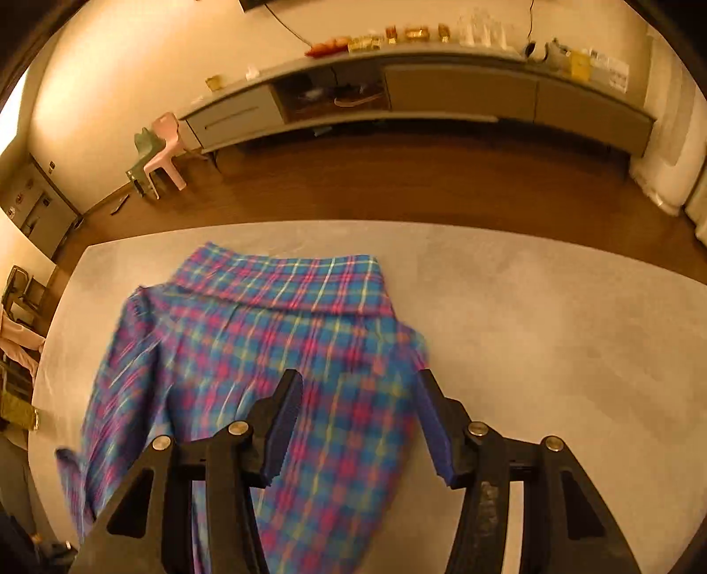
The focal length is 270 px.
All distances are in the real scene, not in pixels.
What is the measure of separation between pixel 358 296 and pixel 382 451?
11.2cm

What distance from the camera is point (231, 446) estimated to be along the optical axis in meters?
0.065

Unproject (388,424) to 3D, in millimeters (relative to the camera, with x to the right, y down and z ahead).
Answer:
(21, 76, 154)

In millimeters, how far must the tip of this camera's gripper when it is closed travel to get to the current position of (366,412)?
45

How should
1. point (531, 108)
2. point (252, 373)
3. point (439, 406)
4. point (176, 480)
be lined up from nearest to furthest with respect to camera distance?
point (176, 480) < point (439, 406) < point (252, 373) < point (531, 108)

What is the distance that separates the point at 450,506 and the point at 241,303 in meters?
0.224

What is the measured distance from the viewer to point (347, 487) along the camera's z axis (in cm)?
13.6

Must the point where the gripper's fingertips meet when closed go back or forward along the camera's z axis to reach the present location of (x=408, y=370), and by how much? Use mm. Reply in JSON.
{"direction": "forward", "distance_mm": 38}

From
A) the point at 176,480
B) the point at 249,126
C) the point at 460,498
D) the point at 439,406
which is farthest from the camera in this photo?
the point at 249,126

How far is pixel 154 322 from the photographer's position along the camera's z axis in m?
0.230

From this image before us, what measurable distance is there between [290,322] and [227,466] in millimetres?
151

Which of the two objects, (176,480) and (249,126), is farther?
(249,126)

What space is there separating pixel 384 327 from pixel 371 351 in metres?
0.019

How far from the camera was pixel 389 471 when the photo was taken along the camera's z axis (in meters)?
0.139

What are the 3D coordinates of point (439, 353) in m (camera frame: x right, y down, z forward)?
(0.056, 0.034, 0.171)

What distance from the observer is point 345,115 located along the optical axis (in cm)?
93.6

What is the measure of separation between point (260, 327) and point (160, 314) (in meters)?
0.133

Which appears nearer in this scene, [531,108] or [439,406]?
[439,406]

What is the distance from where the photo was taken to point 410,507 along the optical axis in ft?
0.424

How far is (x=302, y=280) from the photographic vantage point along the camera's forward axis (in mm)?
227

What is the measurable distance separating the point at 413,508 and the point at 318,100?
1.388 meters

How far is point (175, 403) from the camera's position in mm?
180

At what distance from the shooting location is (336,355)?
0.595 feet

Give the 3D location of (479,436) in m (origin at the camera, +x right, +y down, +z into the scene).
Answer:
(0.039, 0.042, 0.070)

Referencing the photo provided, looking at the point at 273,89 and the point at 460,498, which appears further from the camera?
the point at 273,89

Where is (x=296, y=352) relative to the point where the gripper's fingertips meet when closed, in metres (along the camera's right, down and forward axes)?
(-0.042, 0.000, 0.060)

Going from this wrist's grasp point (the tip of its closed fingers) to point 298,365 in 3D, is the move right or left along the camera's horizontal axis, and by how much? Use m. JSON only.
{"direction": "left", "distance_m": 0.039}
